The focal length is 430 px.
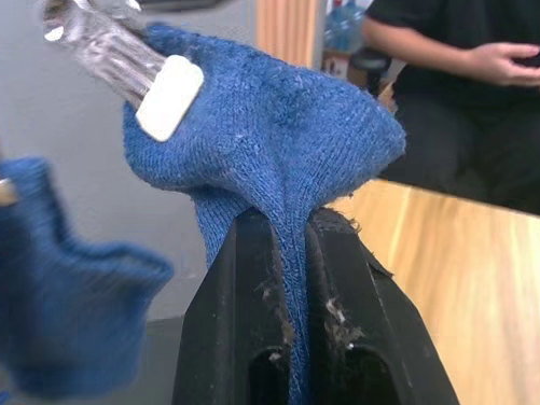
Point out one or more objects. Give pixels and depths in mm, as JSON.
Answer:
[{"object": "blue sock", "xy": [272, 149], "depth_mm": 98}, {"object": "metal clip", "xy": [109, 45], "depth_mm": 113}]

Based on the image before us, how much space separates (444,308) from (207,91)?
1.024 feet

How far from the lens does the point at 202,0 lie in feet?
0.411

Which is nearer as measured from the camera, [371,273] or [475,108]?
[371,273]

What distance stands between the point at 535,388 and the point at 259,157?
1.012 feet

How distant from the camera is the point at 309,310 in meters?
0.076

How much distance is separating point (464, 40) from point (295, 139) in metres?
0.920

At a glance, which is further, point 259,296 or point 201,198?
point 201,198

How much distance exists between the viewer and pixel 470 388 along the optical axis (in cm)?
30.1

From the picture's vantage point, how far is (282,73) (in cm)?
10.8

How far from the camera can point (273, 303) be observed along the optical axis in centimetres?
6.4

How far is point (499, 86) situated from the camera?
2.957 feet

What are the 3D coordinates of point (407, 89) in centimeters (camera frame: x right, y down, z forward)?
(31.5, -26.2, 98.2)

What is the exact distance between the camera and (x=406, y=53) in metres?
0.907

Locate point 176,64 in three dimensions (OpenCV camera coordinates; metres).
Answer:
(-0.025, -0.036, 0.108)

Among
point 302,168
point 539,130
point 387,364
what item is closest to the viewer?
point 387,364

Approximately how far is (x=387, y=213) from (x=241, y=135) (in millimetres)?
381

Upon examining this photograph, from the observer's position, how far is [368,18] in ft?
3.035
